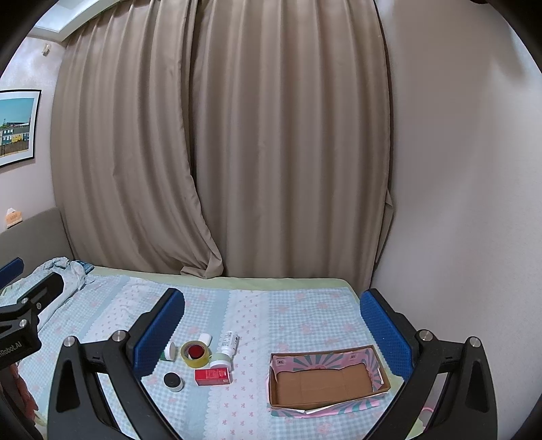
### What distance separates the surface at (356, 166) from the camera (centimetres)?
88.1 cm

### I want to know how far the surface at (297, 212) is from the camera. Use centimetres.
100.9 cm

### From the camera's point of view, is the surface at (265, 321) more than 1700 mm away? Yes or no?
no

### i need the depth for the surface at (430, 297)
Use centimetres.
57.1 cm

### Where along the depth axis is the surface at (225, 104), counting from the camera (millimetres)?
832 mm

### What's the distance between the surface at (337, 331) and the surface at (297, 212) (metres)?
0.581 m

